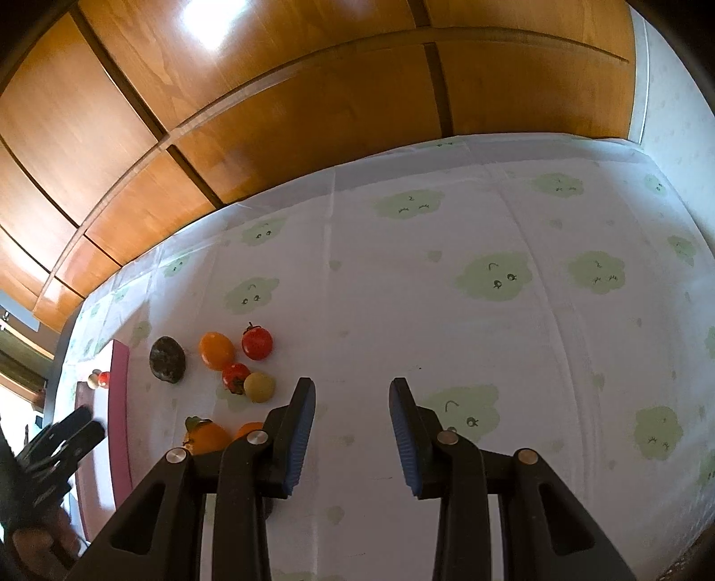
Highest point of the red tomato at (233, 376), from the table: 0.8 in
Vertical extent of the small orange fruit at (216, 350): 1.1 in
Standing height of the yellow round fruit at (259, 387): 0.7 in
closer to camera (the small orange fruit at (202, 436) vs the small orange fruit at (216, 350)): the small orange fruit at (202, 436)
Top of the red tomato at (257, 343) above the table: 0.7 in
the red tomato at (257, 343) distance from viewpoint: 8.9 in
